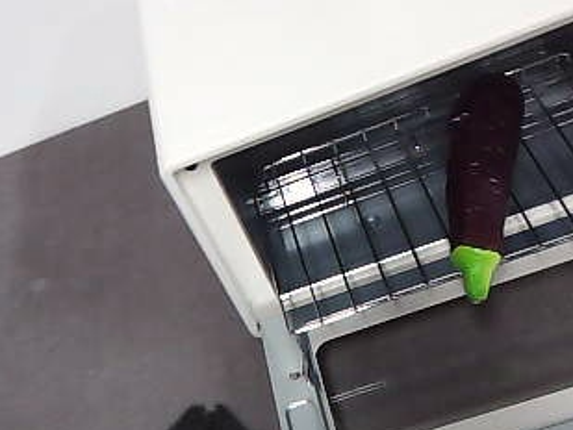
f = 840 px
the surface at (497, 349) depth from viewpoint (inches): 23
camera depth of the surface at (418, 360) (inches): 23
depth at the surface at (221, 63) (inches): 21
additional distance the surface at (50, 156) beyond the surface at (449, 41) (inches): 16
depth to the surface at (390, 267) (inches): 23
